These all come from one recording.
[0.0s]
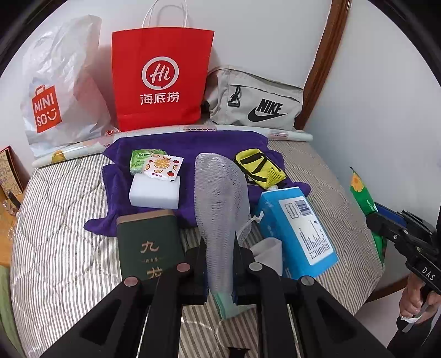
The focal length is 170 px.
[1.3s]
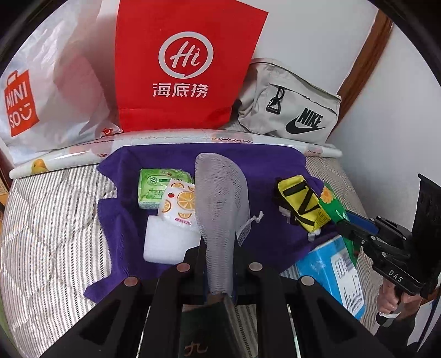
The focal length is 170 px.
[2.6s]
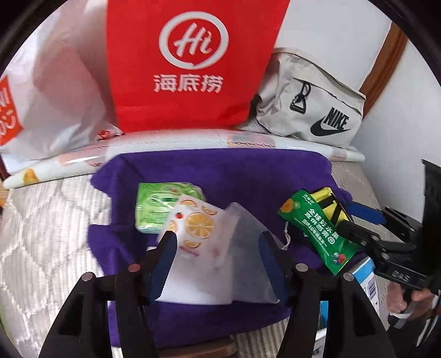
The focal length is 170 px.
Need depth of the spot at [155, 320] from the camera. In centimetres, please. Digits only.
12.0
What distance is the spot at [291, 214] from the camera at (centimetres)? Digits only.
21.1
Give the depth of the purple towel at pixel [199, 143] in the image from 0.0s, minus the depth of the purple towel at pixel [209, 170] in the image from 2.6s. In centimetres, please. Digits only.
15.8
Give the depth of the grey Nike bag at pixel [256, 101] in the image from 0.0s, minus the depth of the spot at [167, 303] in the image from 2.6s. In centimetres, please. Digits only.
27.9
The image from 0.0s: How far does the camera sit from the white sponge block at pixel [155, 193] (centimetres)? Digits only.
24.8
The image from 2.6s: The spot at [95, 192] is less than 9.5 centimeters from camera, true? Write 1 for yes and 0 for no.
0
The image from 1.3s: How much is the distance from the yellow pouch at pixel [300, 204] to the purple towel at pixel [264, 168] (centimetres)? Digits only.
9.9
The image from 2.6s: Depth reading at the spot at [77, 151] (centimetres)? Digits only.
17.1
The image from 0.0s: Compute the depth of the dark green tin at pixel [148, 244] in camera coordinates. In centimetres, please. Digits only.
17.2
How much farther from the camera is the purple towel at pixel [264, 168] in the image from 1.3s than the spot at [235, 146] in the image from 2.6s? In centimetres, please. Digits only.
8.6
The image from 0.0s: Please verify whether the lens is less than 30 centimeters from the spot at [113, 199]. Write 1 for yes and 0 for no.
1
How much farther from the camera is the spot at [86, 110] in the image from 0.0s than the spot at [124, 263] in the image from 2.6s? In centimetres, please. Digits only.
12.6
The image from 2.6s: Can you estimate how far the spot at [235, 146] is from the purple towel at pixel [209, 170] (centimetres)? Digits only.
5.1
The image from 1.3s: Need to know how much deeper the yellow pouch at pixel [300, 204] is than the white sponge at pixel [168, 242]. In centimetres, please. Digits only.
8.9
